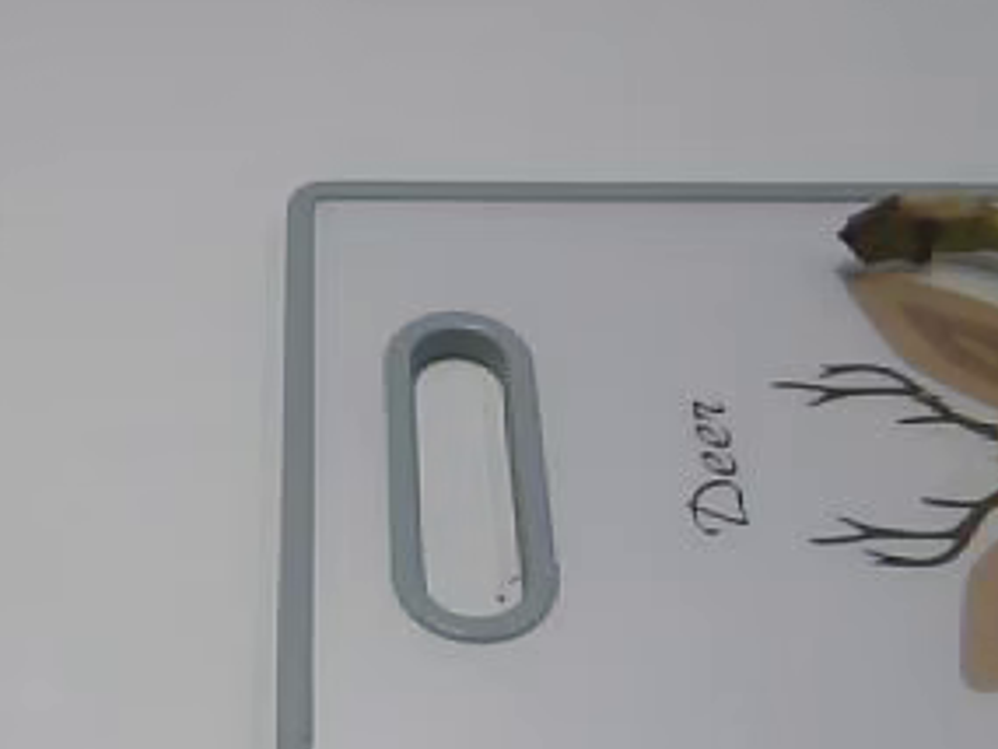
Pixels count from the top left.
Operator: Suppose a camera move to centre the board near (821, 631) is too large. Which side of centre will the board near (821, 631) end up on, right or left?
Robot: left
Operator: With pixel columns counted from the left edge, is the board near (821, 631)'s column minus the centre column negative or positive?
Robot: positive
